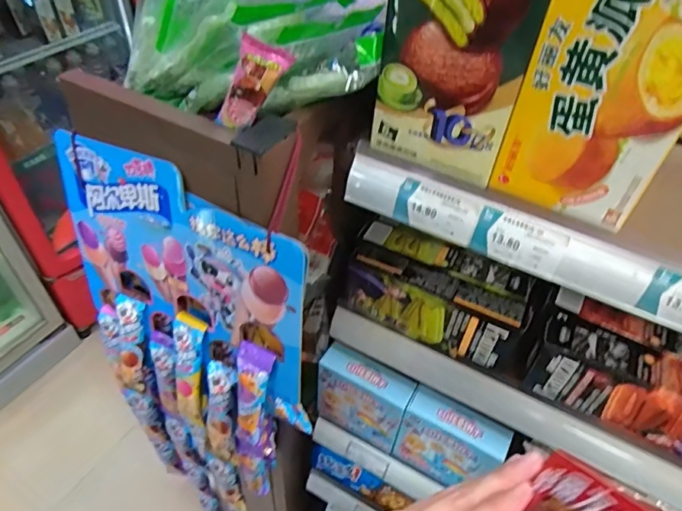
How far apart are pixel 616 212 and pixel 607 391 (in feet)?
0.655

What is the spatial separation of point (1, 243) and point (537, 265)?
157.4cm

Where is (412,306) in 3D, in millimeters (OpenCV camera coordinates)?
(78, 55, 525)

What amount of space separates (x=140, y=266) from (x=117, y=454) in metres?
1.204

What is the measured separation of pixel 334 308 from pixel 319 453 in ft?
1.205

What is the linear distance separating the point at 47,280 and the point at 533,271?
4.988 feet

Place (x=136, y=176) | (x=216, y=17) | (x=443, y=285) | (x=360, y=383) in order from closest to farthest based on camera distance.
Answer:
1. (x=216, y=17)
2. (x=136, y=176)
3. (x=443, y=285)
4. (x=360, y=383)

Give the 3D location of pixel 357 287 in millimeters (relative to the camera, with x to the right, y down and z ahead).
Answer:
(19, 37, 557)

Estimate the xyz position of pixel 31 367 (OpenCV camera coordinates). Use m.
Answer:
(-0.989, 0.357, 1.536)

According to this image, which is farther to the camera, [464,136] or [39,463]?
[39,463]

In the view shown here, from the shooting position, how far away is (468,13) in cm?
33.0

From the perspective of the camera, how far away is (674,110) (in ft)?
1.008

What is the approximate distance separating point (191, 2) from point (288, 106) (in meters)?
0.132

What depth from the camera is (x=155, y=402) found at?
0.638 m

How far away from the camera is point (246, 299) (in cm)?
46.0

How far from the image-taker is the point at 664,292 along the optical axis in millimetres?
355

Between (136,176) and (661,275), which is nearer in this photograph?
(661,275)

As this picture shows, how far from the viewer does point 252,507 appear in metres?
0.830

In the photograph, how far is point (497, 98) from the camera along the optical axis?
1.179 ft

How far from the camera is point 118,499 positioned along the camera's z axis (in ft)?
4.567

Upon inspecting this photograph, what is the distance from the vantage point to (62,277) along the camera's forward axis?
4.957ft

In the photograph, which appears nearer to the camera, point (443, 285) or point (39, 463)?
point (443, 285)

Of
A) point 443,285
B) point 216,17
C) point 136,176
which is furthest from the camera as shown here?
point 443,285
